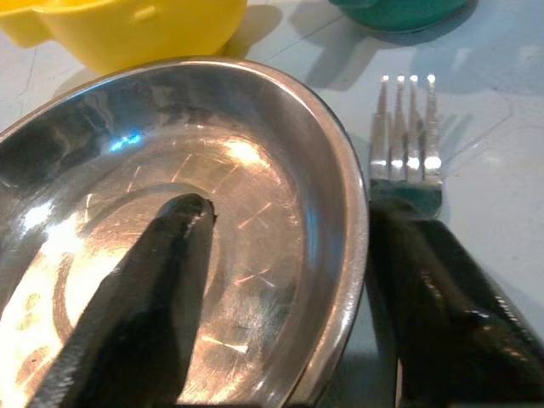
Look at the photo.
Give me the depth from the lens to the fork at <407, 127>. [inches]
4.7 in
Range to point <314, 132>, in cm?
10.2 cm
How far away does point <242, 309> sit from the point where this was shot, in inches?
4.3 in
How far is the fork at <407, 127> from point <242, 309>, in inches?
3.3 in
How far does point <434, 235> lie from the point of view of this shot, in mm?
79 mm
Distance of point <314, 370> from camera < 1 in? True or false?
false
